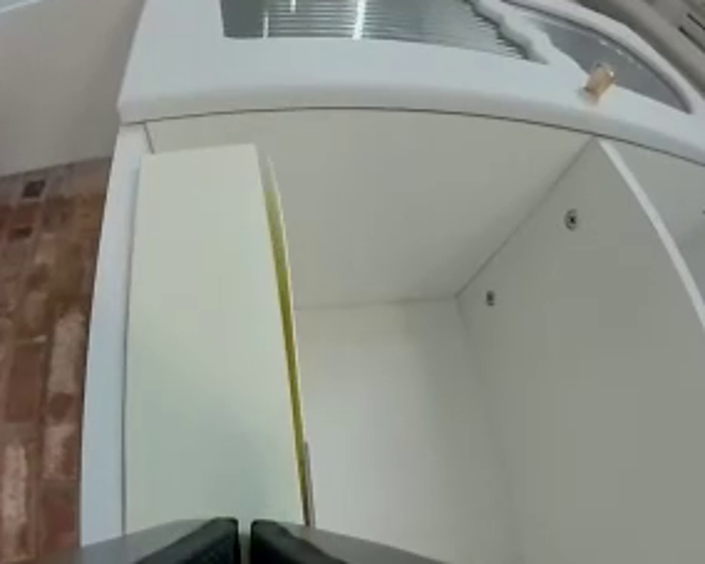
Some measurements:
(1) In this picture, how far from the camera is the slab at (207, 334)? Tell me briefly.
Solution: The slab at (207, 334) appears at a camera distance of 125 millimetres.
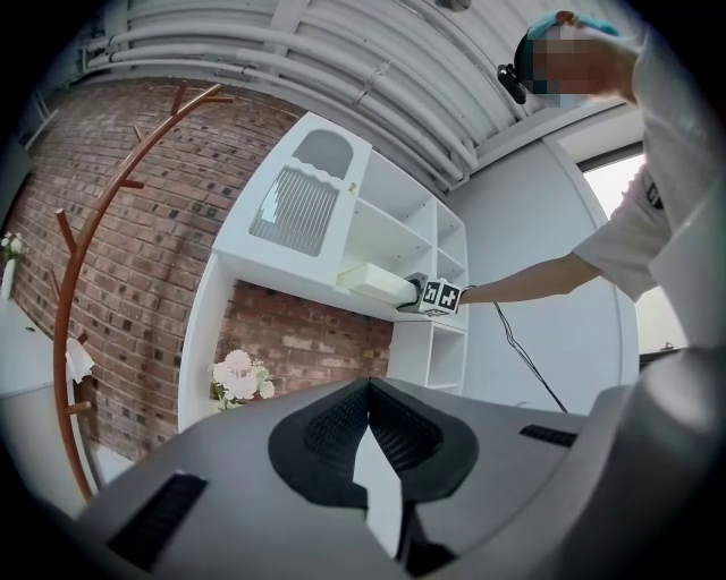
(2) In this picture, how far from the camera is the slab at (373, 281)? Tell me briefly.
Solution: The slab at (373, 281) appears at a camera distance of 428 millimetres.
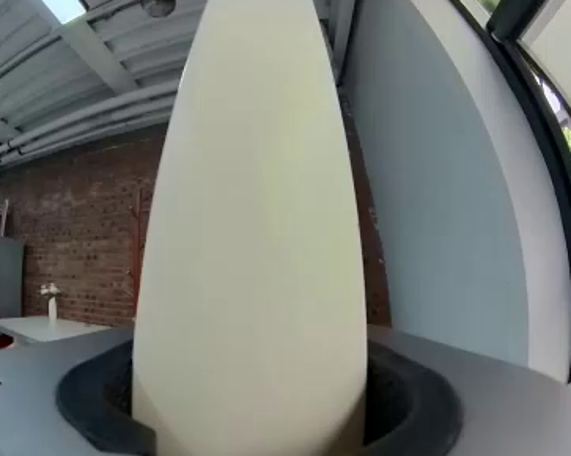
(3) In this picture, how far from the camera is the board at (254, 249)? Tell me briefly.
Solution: The board at (254, 249) appears at a camera distance of 74 millimetres.
